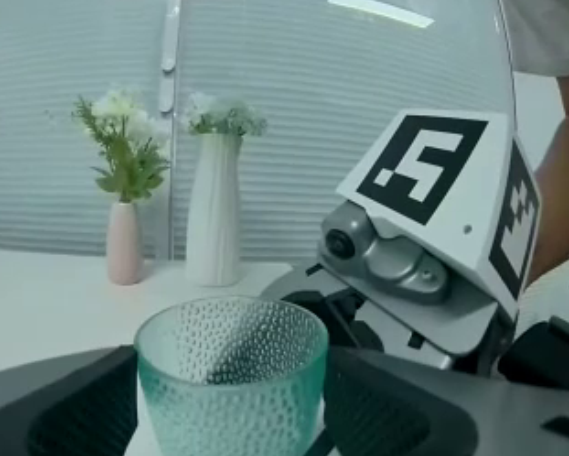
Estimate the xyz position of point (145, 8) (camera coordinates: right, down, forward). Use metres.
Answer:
(-0.309, -0.527, 0.493)

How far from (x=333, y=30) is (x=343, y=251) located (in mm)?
698

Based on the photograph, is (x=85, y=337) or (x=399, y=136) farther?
(x=85, y=337)

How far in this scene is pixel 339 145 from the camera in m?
0.659

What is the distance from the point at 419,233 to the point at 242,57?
0.625 m

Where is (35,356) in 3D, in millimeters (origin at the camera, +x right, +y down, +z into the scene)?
(-223, 123, 178)

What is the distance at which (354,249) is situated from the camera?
0.144 m

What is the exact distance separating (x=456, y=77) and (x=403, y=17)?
235 mm

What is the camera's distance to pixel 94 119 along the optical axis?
1.141 ft

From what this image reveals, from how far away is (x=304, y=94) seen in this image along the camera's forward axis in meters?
0.621

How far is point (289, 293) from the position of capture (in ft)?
0.570

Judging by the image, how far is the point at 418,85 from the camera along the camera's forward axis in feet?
2.272

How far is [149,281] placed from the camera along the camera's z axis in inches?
15.88

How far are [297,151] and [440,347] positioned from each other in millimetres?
579

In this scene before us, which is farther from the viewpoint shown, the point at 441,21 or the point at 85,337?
the point at 441,21

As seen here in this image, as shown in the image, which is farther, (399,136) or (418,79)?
(418,79)

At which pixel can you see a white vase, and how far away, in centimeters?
[211,224], 40.7 centimeters

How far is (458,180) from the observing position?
111mm

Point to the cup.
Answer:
[229, 407]

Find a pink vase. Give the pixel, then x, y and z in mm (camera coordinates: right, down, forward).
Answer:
[123,242], at (-239, 23, 368)
